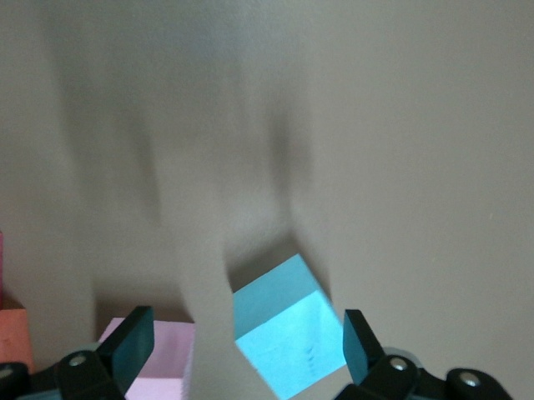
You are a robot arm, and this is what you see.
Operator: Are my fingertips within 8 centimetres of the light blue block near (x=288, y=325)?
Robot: Yes
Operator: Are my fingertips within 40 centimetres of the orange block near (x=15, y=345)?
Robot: Yes
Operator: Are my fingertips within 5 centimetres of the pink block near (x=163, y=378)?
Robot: No
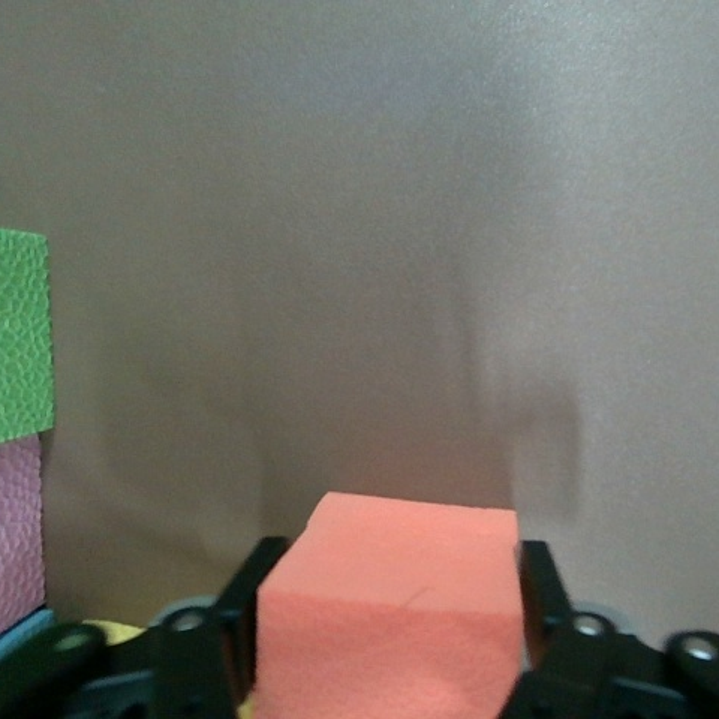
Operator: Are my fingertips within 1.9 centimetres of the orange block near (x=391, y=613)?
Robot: No
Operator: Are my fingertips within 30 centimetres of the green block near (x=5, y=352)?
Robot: Yes
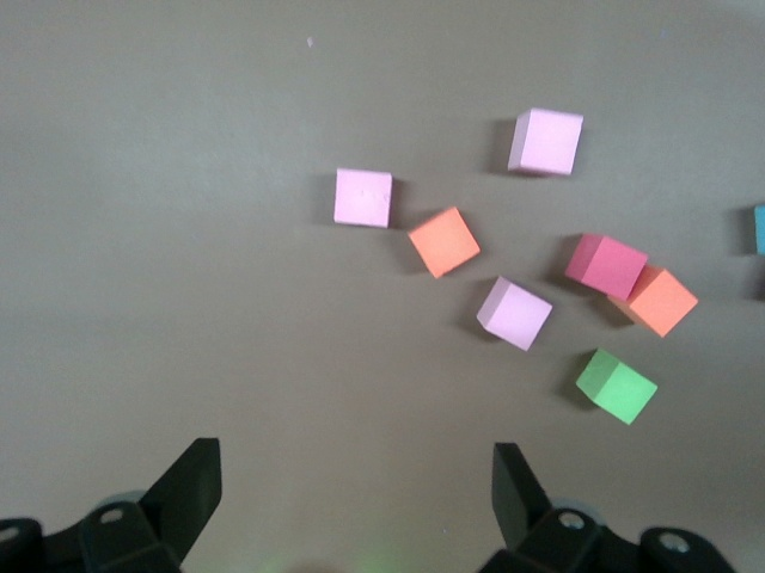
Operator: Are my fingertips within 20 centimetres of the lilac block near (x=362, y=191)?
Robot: No
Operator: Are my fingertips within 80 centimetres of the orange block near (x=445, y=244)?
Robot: Yes
